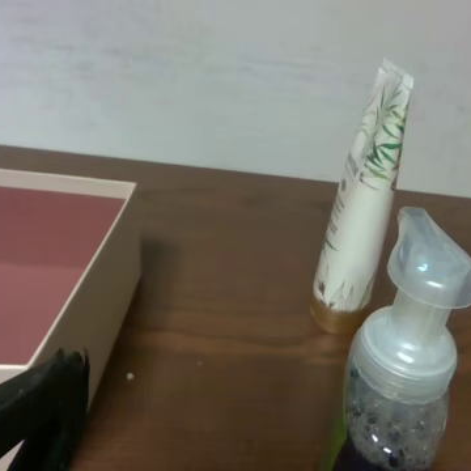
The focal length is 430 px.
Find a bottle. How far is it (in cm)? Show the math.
Position in the image: (402, 353)
Edge pixels: (355, 335), (455, 361)
Apparent size = √((455 - 355)² + (361 - 335)²) = 103 px
True size ≈ 4.2 cm
Depth = focal length · true size / apparent size = 430 · 4.2 / 103 = 17.5 cm
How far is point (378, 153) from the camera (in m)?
0.272
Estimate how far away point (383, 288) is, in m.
0.417
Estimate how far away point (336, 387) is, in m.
0.306
